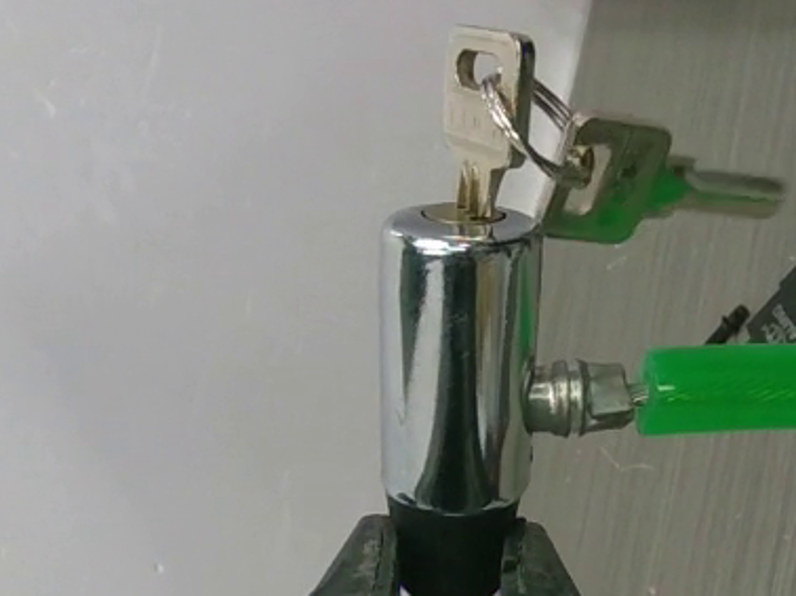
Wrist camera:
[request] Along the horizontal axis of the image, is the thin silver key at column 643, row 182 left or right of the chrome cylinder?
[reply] Right.
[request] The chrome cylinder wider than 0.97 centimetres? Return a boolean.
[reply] True
